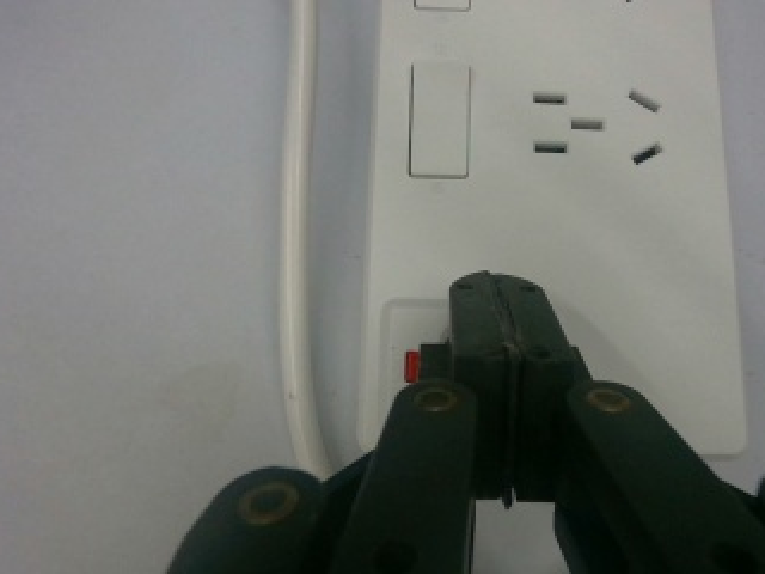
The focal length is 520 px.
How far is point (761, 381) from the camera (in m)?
0.141
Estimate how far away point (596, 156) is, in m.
0.122
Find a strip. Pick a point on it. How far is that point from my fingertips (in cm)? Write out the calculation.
Where the fingertips would meet: pixel (487, 316), depth ≈ 11.2 cm
Strip: pixel (586, 202), depth ≈ 12.0 cm
Ahead = object depth - fingertip depth = 12.0 - 11.2 = 0.8 cm
Right of the fingertips ≈ 2.4 cm
Down from the fingertips ≈ -2.6 cm
Total distance = √(ahead² + right² + down²) = √(0.8² + 2.4² + (-2.6)²) = 3.6 cm
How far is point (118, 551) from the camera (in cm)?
12.5
